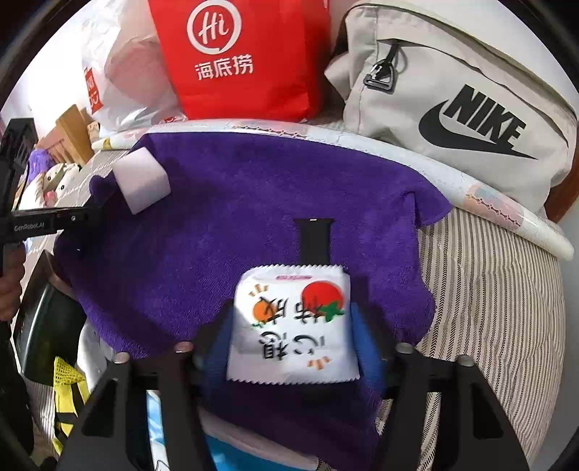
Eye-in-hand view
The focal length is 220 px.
pixel x=351, y=160 depth value (millimetres) = 171
closest to lens, pixel x=329, y=157 or pixel x=164, y=132 = pixel x=329, y=157
pixel x=351, y=160 / pixel x=239, y=73 distance (millimetres) = 193
estimated 3D distance, pixel x=255, y=68 to pixel x=329, y=157 (millimetres) = 160
farther from lens, pixel x=329, y=282 or pixel x=239, y=73 = pixel x=239, y=73
farther item, pixel x=255, y=68 vs pixel x=366, y=349 = pixel x=255, y=68
3D distance between pixel x=329, y=282 and pixel x=164, y=132 (millimetres) = 279
